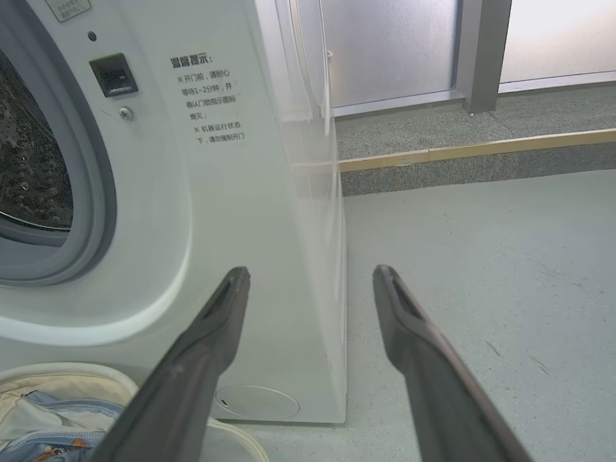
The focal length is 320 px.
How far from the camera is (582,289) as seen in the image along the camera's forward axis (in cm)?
57.3

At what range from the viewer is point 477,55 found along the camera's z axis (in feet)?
2.94

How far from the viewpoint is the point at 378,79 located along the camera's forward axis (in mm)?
1053

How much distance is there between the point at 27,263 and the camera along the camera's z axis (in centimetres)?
31.0

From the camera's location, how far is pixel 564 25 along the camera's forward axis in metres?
0.90

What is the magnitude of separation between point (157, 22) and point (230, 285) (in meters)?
0.14

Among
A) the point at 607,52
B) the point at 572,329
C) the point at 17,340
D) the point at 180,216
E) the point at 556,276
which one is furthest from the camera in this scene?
the point at 607,52

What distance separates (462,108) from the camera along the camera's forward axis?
40.20 inches

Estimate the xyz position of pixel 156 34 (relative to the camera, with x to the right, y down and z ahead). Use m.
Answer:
(-0.075, -0.097, 0.152)

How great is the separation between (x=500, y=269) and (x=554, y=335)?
166 millimetres

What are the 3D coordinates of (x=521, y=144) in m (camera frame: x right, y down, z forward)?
(0.565, -0.231, 0.816)

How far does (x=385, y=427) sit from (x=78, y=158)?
0.48 metres

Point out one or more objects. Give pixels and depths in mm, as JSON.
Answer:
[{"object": "washing machine", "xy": [262, 224], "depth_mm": 220}]

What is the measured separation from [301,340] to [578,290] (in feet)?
1.90

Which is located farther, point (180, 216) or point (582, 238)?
point (582, 238)

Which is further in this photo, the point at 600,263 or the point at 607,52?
the point at 607,52

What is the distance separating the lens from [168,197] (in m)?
0.23

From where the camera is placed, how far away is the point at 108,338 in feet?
1.12
